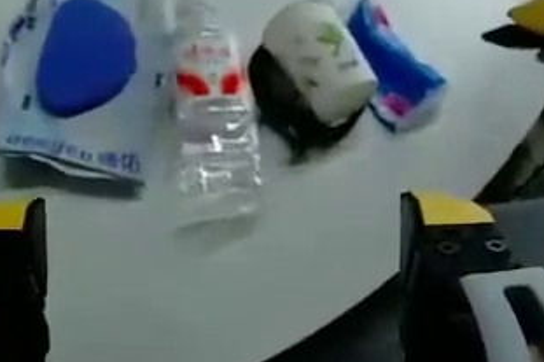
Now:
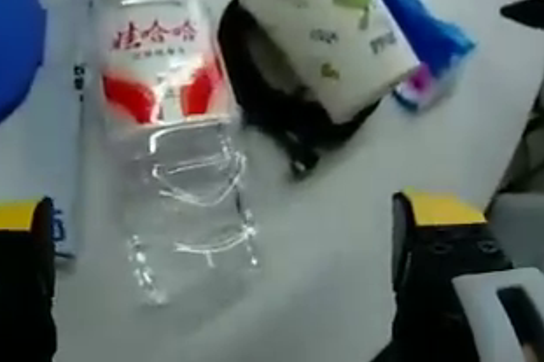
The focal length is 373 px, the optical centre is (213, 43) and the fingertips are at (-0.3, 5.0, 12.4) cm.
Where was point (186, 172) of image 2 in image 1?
[219, 141]
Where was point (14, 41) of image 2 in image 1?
[114, 55]
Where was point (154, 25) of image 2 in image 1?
[207, 47]
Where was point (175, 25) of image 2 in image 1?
[219, 47]
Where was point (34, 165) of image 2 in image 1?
[123, 132]
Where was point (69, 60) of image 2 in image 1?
[152, 70]
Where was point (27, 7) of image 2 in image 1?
[123, 36]
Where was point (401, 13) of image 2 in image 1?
[383, 56]
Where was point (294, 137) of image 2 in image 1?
[293, 131]
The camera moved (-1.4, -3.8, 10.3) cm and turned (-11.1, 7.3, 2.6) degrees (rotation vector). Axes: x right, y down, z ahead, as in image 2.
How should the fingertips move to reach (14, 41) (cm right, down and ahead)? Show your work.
Match in image 1: (114, 55)
Lens distortion: large, but it mostly cancels out here
Corrected for the turn = (114, 55) rotated by (11.1, -7.3, -2.6) degrees = (58, -13)
Shift in y = -13 - 41 = -54 px
Pixels from centre = -13 - 43 = -56 px
Depth = (focal length × move down - pixels from centre × move ahead) / shift = (373 × (-3.8) - (-56) × 10.3) / (-54) = (-1417.4 - (-576.8)) / (-54) = -840.6 / (-54) = 15.6 cm
Right of the camera ≈ -9.3 cm
Down from the camera ≈ -0.1 cm
Offset = (right, down, depth) - fingertips = (-9.3, -0.1, 15.6) - (-0.3, 5.0, 12.4) = (-9.0, -5.1, 3.2) cm
Between the fingers? no
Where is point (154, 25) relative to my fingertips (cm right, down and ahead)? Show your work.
Match in image 1: (207, 47)
Lens distortion: small
Corrected for the turn = (207, 47) rotated by (11.1, -7.3, -2.6) degrees = (157, -25)
Shift in y = -25 - 25 = -50 px
Pixels from centre = -25 - 43 = -68 px
Depth = (focal length × move down - pixels from centre × move ahead) / shift = (373 × (-3.8) - (-68) × 10.3) / (-50) = (-1417.4 - (-700.4)) / (-50) = -717 / (-50) = 14.3 cm
Right of the camera = (x - centre x) × depth / focal length = (154 - 213) × 14.3 / 373 = -2.3 cm
Down from the camera = (y - centre y) × depth / focal length = (25 - 43) × 14.3 / 373 = -0.7 cm
Offset = (right, down, depth) - fingertips = (-2.3, -0.7, 14.3) - (-0.3, 5.0, 12.4) = (-2.0, -5.7, 1.9) cm
Between the fingers? no
